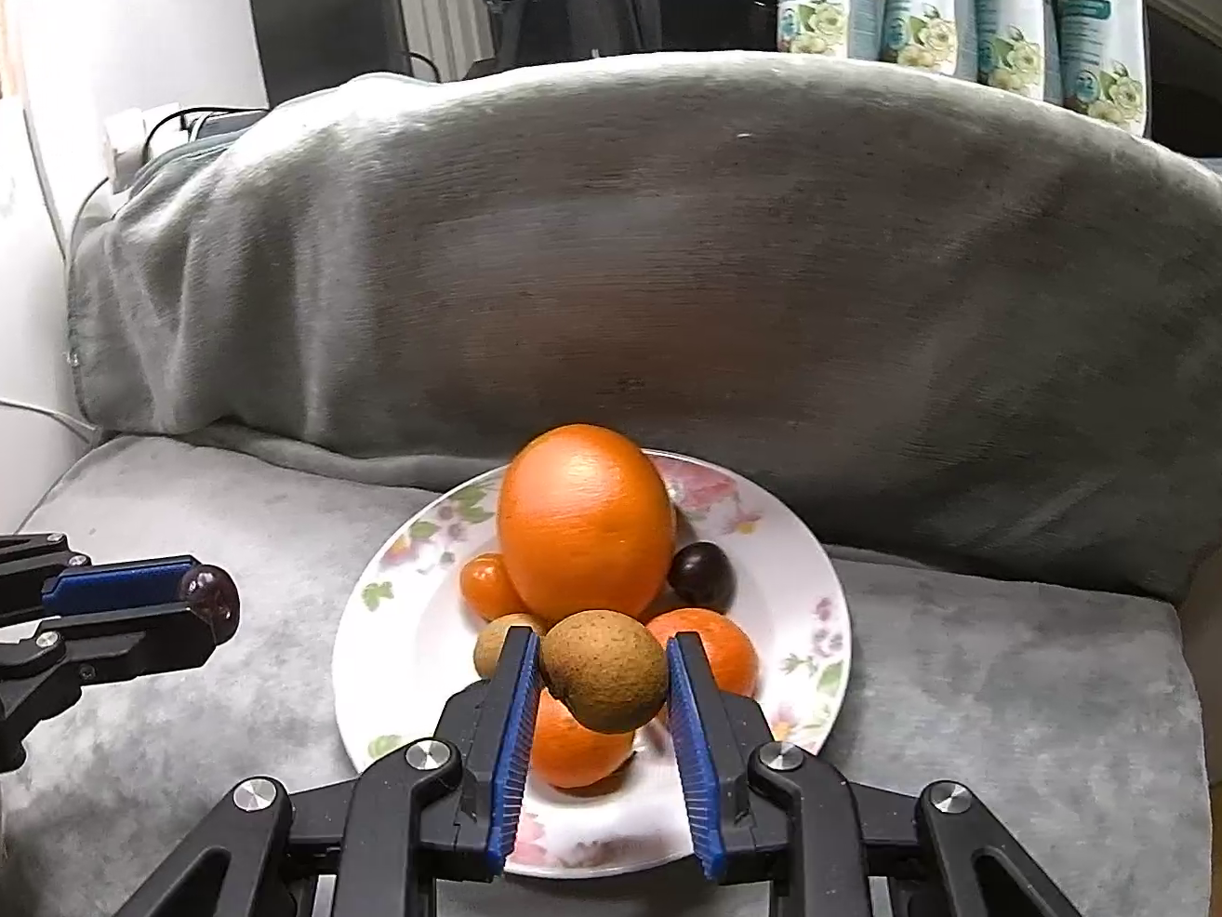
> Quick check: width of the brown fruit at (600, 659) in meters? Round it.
Approximately 0.03m.
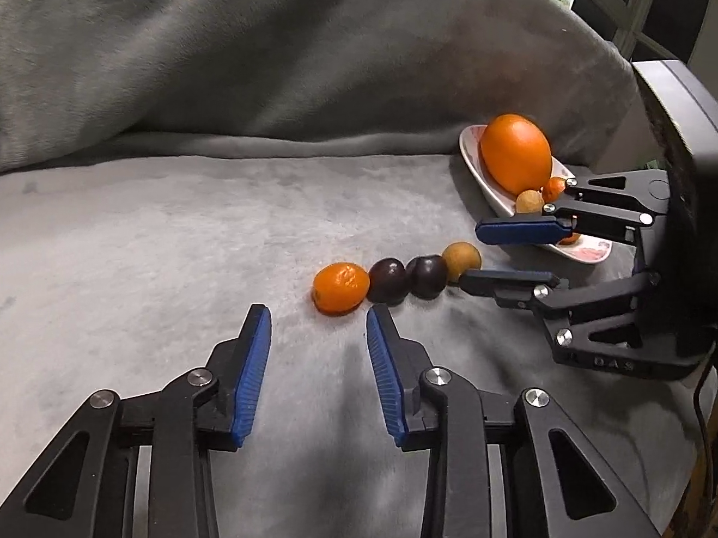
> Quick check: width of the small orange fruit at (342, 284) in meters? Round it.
Approximately 0.03m.
